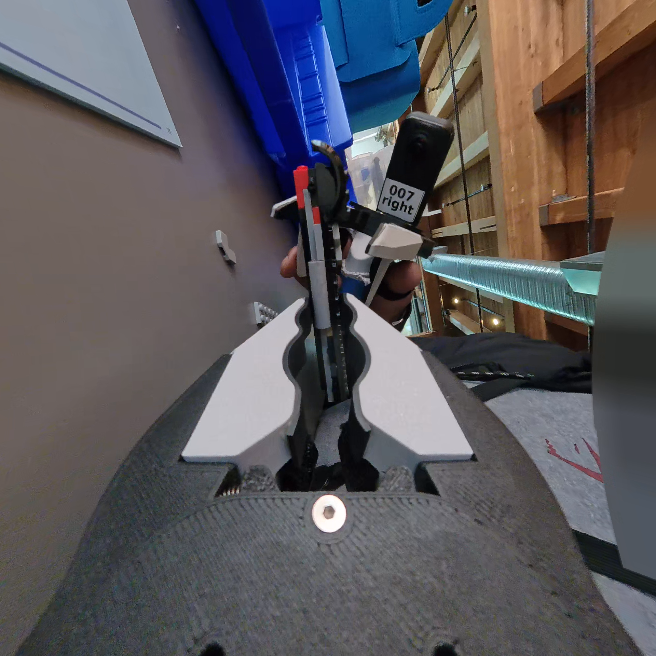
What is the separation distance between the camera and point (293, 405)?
7.6cm

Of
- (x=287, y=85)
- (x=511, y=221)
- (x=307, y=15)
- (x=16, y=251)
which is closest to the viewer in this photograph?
(x=16, y=251)

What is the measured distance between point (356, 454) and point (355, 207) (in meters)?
0.21

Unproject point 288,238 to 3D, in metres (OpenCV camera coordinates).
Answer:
(-0.052, -0.116, 0.358)

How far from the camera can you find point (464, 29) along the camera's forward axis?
4.49 meters

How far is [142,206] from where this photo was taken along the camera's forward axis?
11.1 centimetres

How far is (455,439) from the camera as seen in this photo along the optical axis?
0.07m

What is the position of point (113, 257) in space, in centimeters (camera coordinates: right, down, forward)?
(-7.2, -2.4, 9.2)

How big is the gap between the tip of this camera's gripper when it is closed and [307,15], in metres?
0.52

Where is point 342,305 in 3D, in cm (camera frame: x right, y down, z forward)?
(0.7, -1.1, 13.1)

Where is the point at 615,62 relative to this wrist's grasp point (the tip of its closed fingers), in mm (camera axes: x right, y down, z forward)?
(2400, -2199, 2145)

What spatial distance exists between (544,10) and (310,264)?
477.4cm

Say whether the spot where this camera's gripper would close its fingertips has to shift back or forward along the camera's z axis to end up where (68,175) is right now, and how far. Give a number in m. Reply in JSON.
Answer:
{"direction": "back", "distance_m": 0.070}

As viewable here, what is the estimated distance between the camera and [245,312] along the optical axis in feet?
0.60

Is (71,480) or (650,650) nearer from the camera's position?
(71,480)

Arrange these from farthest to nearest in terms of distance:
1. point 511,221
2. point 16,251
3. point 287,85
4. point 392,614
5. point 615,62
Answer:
point 511,221
point 615,62
point 287,85
point 16,251
point 392,614

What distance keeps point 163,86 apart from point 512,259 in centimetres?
385.2

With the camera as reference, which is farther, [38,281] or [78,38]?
[78,38]

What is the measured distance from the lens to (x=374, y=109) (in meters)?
0.56

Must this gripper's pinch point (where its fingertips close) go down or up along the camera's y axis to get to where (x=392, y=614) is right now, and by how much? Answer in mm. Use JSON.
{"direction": "down", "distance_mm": 57}

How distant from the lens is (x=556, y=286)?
2355mm

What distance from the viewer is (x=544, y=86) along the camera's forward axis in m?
2.85

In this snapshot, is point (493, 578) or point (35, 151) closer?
point (493, 578)

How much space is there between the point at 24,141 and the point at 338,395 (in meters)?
0.14

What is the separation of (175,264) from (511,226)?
4.25 metres

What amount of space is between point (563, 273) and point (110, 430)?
3.04 metres

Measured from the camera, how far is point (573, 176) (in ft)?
10.31
